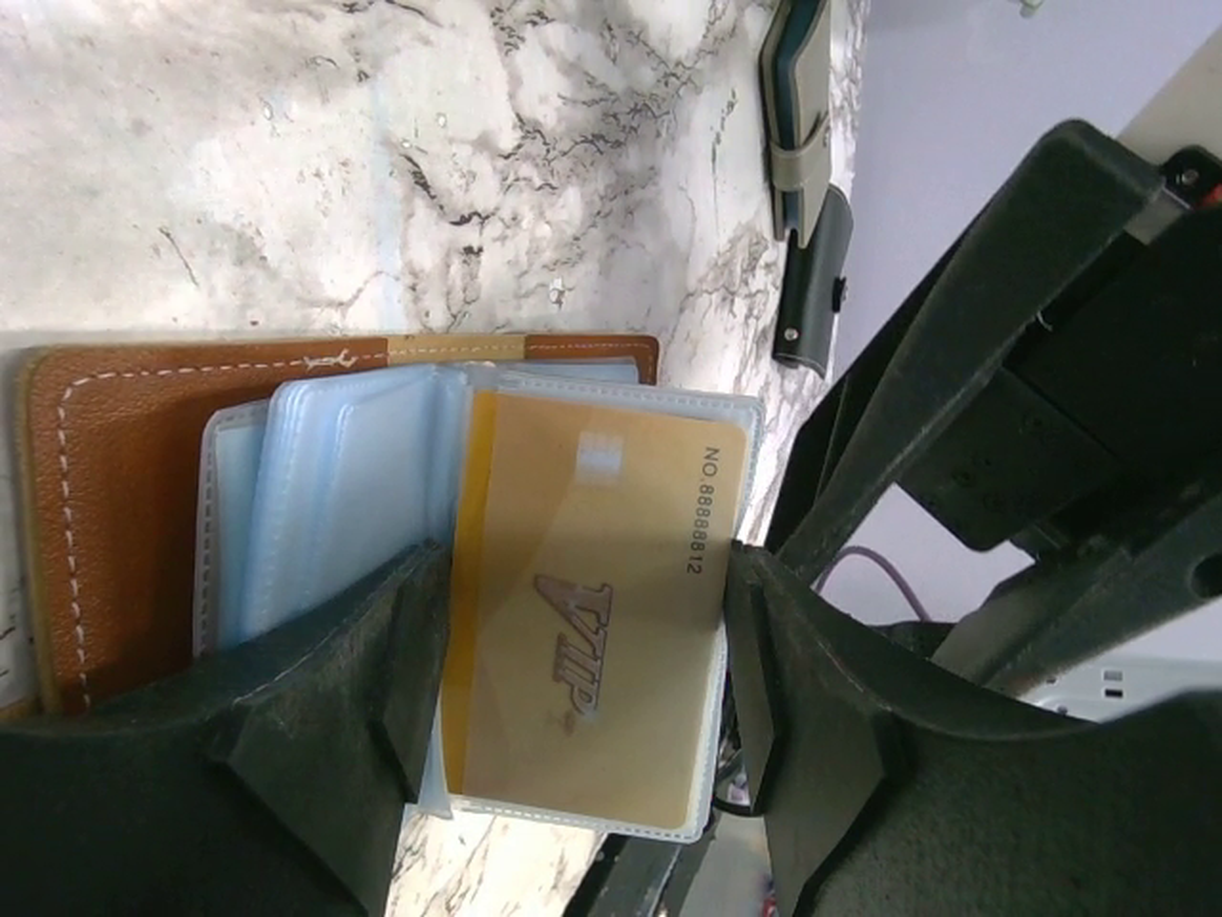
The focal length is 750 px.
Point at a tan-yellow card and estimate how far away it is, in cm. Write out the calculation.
Position in the image: (596, 514)
Edge pixels: (555, 809), (613, 410)
Apparent size = sqrt((613 - 555)^2 + (809 - 410)^2) = 403 px
Actual size ≈ 8.1 cm
Distance = focal length * actual size / apparent size = 750 * 8.1 / 403 = 15.1 cm
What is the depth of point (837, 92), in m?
0.510
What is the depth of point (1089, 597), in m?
0.144
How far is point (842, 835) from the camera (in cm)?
7.2
